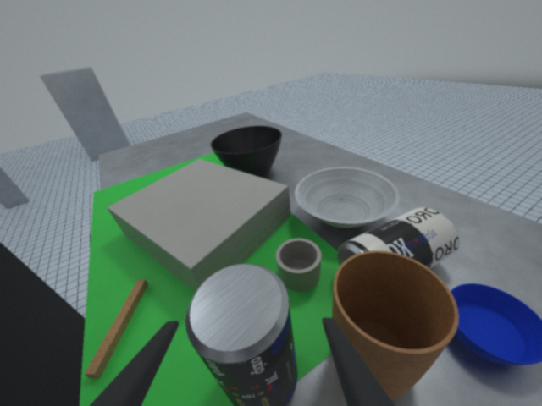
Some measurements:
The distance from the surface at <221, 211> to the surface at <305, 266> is 13.6 cm.
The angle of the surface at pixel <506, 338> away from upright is 90 degrees.
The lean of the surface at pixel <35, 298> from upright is 0 degrees.
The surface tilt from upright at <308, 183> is 38 degrees.
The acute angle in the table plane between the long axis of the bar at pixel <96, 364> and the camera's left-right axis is 88 degrees.
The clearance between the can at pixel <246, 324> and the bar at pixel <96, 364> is 12.8 cm.
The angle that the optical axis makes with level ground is 36 degrees.
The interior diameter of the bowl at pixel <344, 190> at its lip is 14.0 cm.
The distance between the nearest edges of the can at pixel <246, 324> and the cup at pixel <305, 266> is 5.7 cm.
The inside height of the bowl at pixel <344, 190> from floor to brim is 4.4 cm.
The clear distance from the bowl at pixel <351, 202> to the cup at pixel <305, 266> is 3.4 cm.
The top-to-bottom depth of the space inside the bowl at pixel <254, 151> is 7.5 cm.
